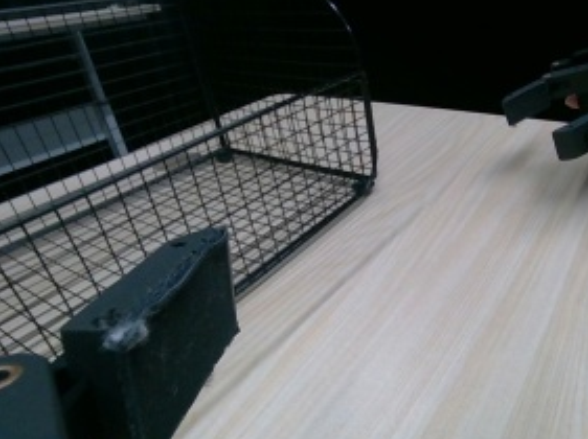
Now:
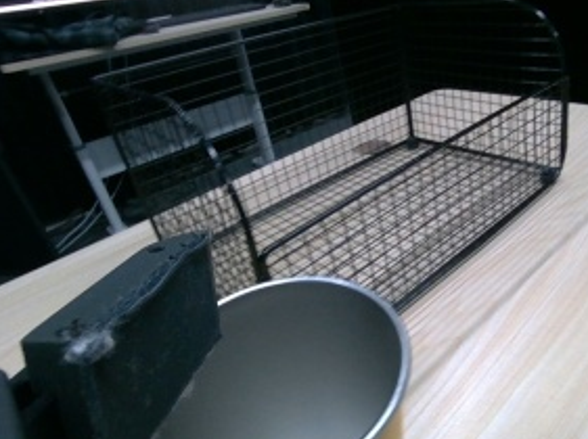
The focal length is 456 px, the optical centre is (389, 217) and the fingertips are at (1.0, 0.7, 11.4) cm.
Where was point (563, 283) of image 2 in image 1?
[359, 308]
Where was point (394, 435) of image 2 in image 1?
out of view
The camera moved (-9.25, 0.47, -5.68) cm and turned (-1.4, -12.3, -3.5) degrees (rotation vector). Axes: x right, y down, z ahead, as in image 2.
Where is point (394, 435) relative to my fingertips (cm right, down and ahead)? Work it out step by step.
Match in image 1: out of view, so can't triangulate
Estimated depth: about 12.6 cm
Right of the camera = (x - centre x) * depth / focal length = (394 - 389) * 12.6 / 456 = 0.1 cm
Down from the camera = (y - centre y) * depth / focal length = (435 - 217) * 12.6 / 456 = 6.0 cm
From the fingertips = (right, down, depth) - fingertips = (0.1, 6.0, 12.6) - (1.0, 0.7, 11.4) = (-0.9, 5.3, 1.2) cm
Would closing now pinch that exact spot? no
